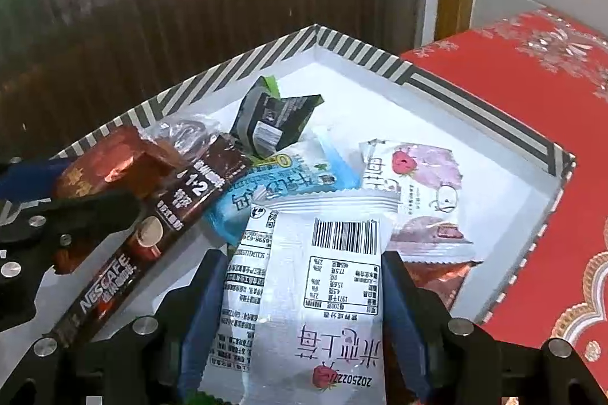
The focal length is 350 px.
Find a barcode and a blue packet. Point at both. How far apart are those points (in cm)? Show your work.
Barcode: pixel (332, 234), depth ≈ 11.7 cm
Blue packet: pixel (310, 165), depth ≈ 17.3 cm
Difference in the image plane ≈ 2.6 cm
Depth difference = 17.3 - 11.7 = 5.6 cm
Straight-line distance = √(difference in the image plane² + depth difference²) = √(2.6² + 5.6²) = 6.2 cm
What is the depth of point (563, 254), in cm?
15.7
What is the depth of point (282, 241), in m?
0.116
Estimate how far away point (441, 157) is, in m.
0.175
